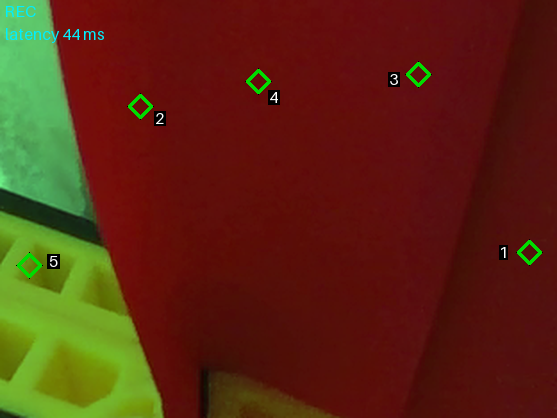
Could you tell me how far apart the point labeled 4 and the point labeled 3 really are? 1.7 cm.
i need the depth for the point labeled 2 7.1 cm.
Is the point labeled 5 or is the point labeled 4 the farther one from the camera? The point labeled 5.
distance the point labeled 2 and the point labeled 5 5.4 cm.
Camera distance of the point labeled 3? 7.4 cm.
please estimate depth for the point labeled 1 7.9 cm.
